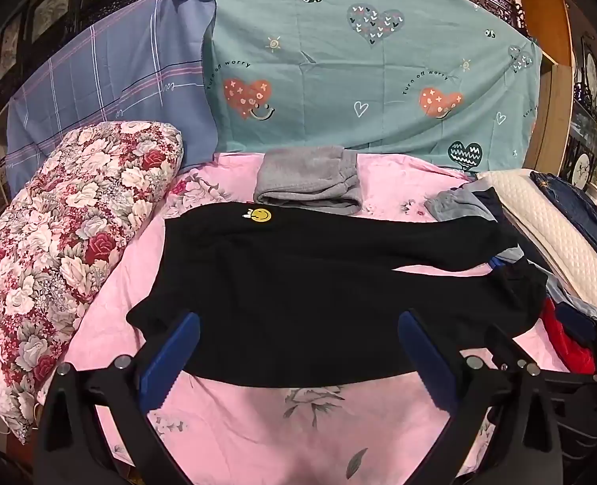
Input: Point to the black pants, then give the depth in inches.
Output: x=317, y=283, 14.5 inches
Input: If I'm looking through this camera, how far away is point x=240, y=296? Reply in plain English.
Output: Approximately 13.6 inches.
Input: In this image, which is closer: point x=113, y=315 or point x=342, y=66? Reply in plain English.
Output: point x=113, y=315
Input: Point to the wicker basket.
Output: There isn't a wicker basket in this view.
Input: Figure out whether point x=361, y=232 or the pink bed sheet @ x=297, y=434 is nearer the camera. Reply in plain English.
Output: The pink bed sheet @ x=297, y=434 is closer.
